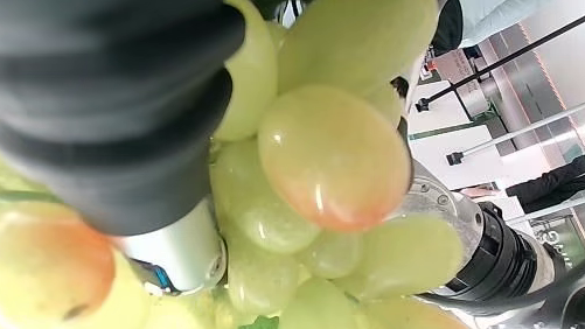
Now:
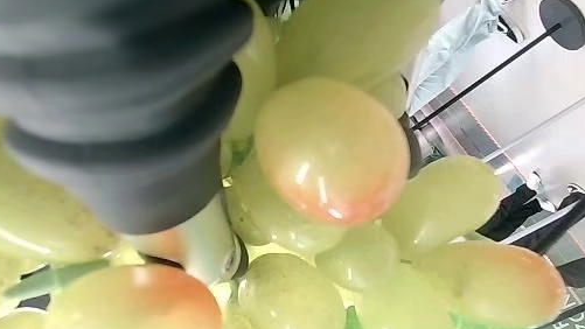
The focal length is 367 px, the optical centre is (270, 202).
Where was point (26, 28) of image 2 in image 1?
on the gripper
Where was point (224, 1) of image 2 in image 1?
on the gripper
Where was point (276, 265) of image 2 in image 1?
[373, 149]
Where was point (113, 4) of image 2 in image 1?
on the gripper
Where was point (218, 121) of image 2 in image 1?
on the gripper
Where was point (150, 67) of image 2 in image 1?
on the gripper
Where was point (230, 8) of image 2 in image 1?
on the gripper
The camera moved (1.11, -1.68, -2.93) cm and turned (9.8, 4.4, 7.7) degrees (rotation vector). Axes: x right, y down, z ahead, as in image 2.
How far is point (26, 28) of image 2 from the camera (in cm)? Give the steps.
Match in image 1: it moves with the camera, so can't triangulate
Estimated depth ≈ 4.2 cm
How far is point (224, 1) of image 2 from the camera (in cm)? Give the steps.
Match in image 1: it moves with the camera, so can't triangulate
Estimated depth ≈ 5.3 cm
